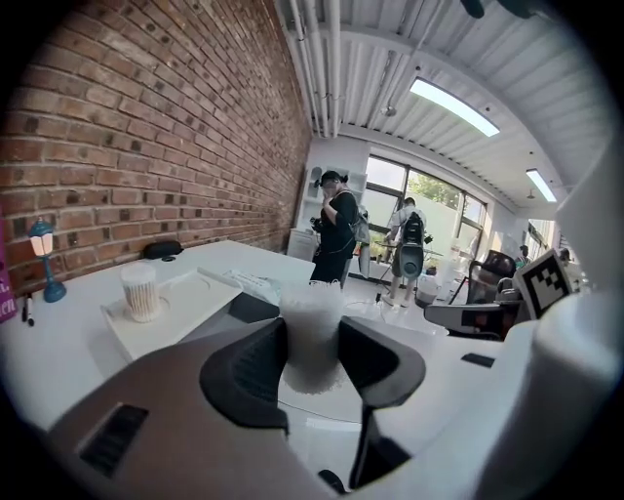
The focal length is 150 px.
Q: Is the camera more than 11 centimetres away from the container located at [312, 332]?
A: No
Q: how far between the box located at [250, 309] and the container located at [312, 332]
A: About 27 centimetres, straight-line.
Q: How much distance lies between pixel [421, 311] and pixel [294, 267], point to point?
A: They're about 241 centimetres apart.
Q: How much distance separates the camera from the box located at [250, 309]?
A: Maybe 30 centimetres.
